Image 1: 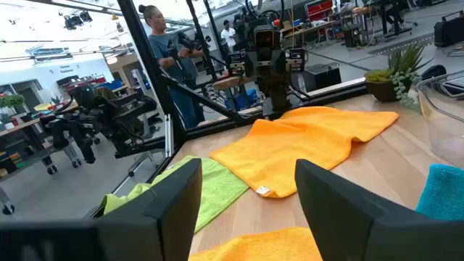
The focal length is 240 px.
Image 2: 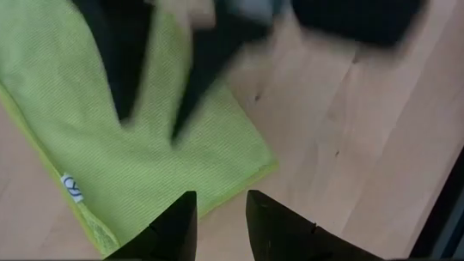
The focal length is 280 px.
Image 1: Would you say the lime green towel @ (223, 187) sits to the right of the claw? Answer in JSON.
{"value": false}

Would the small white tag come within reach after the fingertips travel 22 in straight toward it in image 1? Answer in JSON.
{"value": true}

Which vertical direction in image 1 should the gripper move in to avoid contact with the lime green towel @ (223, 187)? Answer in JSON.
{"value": "up"}

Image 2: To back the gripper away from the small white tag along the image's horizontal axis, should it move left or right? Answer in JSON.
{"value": "right"}

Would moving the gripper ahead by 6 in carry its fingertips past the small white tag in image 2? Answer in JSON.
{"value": true}

